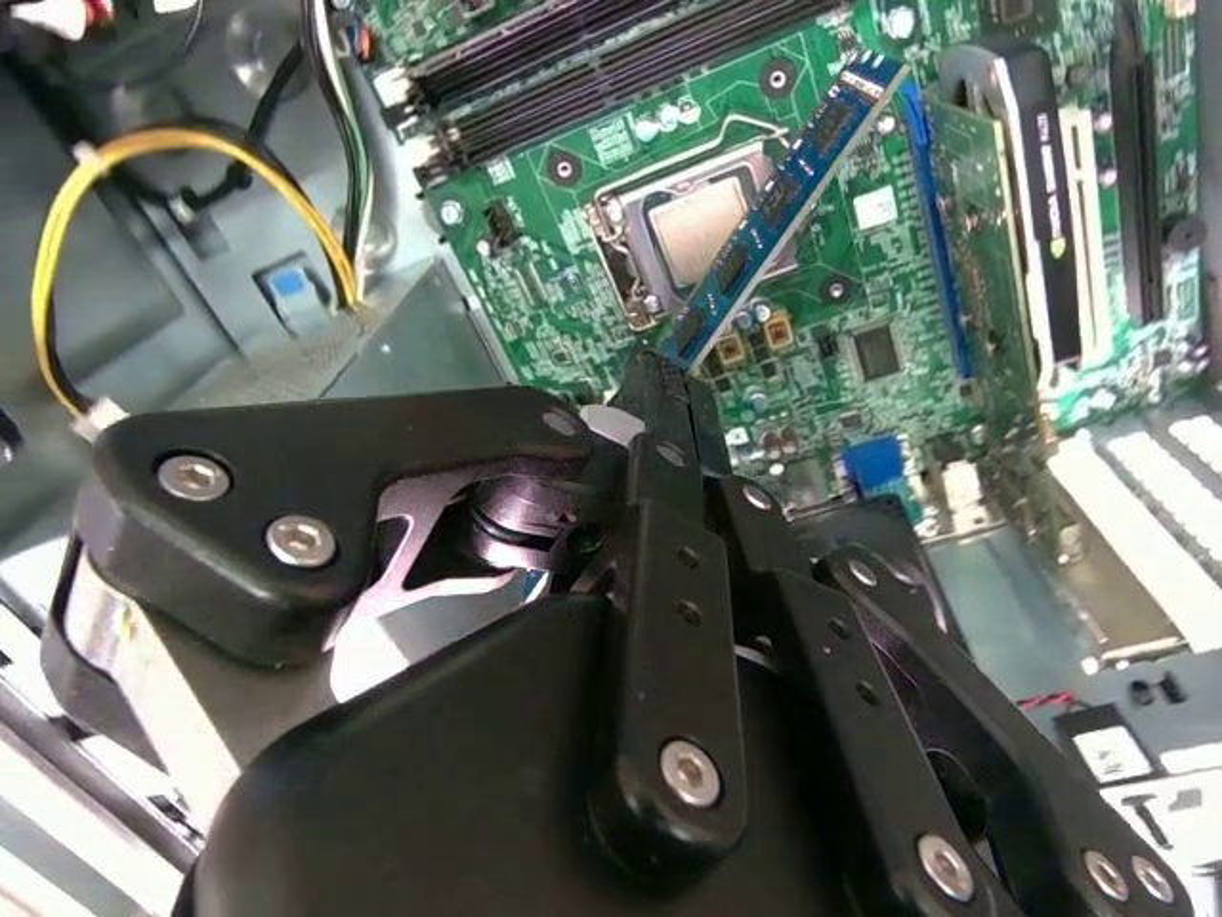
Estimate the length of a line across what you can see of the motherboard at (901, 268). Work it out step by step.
True size: about 26.1 cm
Opposite edges: (463, 268), (1200, 268)
Apparent size = 1200 - 463 = 737 px
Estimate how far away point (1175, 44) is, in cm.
22.6
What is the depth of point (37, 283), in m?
0.212
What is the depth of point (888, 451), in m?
0.302
